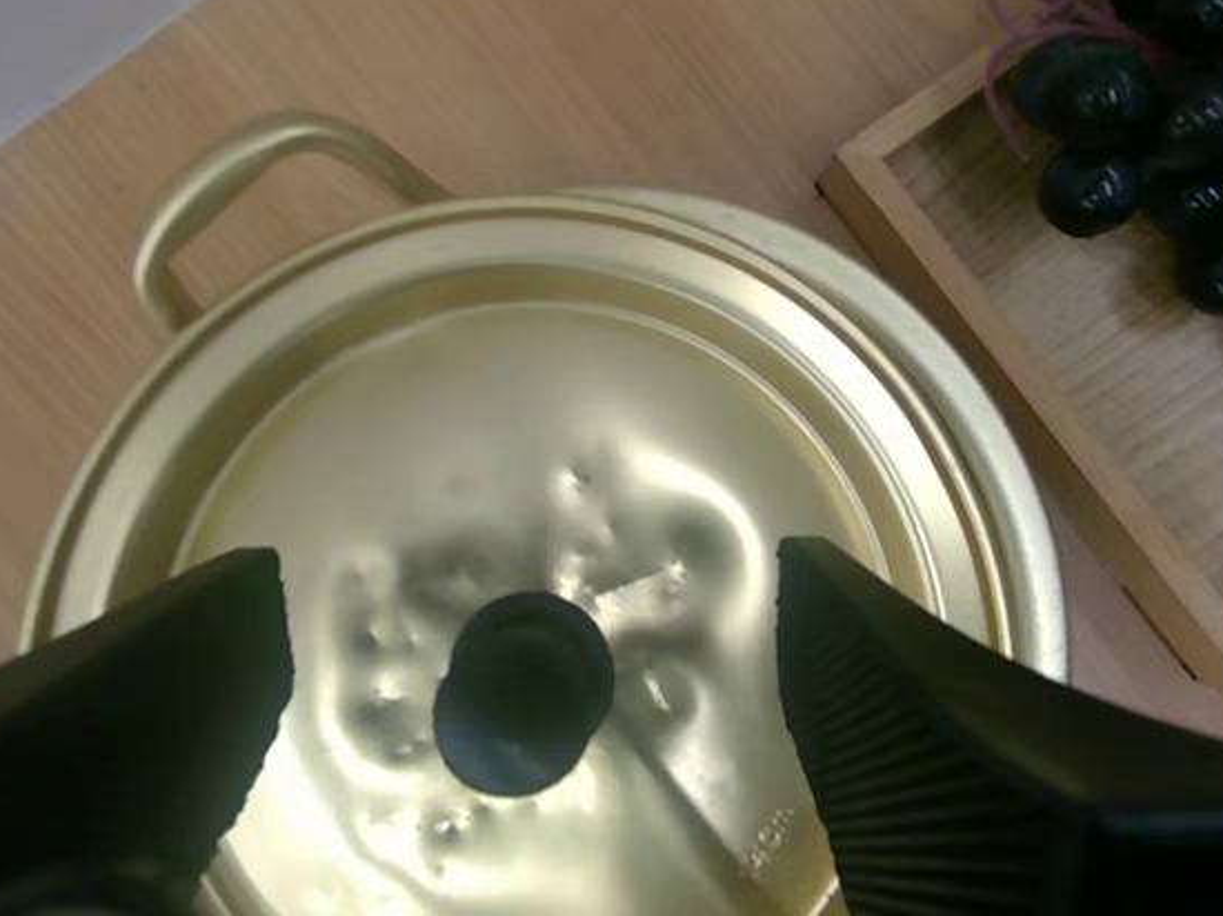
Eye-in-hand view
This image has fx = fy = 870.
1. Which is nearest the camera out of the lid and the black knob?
black knob
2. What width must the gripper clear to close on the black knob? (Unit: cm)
2.5
